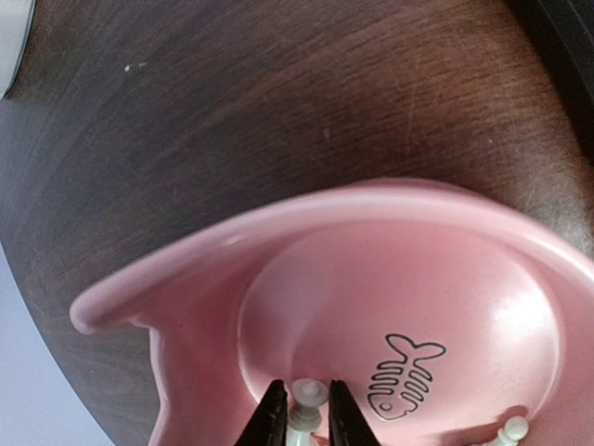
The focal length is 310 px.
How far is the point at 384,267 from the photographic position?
76 millimetres

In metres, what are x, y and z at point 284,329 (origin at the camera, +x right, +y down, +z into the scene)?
(-0.007, 0.030, 0.093)

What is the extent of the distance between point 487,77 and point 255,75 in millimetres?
64

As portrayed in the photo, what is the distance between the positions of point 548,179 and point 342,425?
0.082 meters

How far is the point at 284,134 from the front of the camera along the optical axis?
0.280ft

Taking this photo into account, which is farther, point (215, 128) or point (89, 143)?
point (89, 143)

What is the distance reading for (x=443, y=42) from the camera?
0.208 ft

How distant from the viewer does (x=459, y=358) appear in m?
0.075

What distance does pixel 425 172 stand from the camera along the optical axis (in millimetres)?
75

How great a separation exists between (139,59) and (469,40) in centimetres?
11.1

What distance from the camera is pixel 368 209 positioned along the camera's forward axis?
0.229 ft

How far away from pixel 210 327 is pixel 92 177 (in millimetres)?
95

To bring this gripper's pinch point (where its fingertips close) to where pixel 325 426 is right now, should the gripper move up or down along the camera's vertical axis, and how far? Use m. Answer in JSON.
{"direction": "down", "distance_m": 0.019}

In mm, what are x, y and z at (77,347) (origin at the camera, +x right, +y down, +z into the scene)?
(-179, 90, 188)

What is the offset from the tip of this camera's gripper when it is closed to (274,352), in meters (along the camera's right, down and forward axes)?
(-0.011, -0.013, 0.004)

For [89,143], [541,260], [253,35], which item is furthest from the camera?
[89,143]

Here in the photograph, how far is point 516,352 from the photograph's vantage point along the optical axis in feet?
0.225

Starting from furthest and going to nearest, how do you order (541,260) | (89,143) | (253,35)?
1. (89,143)
2. (253,35)
3. (541,260)

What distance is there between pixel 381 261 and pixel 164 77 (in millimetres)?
94

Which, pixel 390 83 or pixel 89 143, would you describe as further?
pixel 89 143

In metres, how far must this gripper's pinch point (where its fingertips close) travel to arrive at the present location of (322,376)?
0.008

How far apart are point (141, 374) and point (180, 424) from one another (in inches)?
4.07

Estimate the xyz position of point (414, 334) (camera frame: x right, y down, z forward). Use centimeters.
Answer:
(3.0, 2.8, 7.9)

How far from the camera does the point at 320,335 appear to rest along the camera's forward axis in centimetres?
8.9

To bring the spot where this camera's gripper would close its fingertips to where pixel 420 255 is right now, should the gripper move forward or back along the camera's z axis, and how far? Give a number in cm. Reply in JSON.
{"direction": "back", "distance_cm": 2.1}

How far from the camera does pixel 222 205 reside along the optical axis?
99mm

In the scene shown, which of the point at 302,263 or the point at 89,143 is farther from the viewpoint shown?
the point at 89,143
